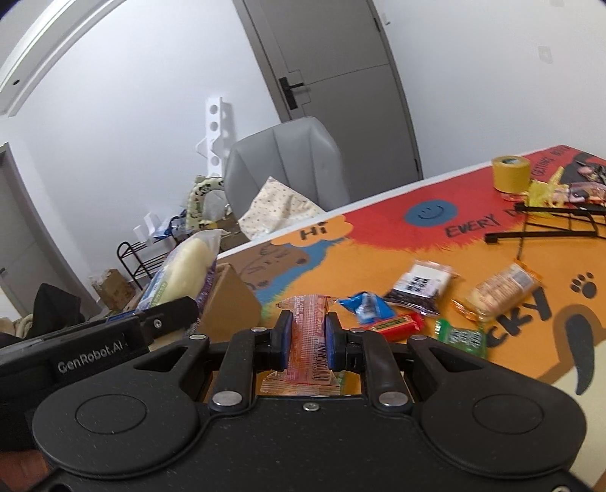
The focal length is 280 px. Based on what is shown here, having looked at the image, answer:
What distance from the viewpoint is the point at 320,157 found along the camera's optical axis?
39.48 inches

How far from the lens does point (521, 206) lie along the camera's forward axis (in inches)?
14.02

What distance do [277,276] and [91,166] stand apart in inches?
90.50

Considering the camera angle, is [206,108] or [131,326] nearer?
[131,326]

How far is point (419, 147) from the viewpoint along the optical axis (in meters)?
1.864

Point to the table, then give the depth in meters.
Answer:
[379, 246], 0.436 meters

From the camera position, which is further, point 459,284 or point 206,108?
point 206,108

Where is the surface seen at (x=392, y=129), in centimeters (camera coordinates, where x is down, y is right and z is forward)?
(-86.9, 58.3, 185.2)

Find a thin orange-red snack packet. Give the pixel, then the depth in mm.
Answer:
[308, 333], 131 mm

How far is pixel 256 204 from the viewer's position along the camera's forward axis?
3.494 ft

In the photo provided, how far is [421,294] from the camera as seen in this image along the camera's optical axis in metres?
0.283

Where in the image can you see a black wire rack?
(549, 227)

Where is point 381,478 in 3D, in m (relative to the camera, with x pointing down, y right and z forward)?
(0.038, 0.012, 0.035)

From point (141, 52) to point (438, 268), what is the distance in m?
2.258

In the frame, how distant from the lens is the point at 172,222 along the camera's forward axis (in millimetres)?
1781

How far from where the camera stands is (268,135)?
107.9 cm

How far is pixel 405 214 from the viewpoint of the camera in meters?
0.485

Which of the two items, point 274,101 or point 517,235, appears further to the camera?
point 274,101

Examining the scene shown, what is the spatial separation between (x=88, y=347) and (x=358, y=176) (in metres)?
2.071

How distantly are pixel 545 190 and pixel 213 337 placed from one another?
51.2 cm

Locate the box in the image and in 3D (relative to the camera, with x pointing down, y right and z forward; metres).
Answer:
(231, 299), at (0.054, -0.087, 0.301)
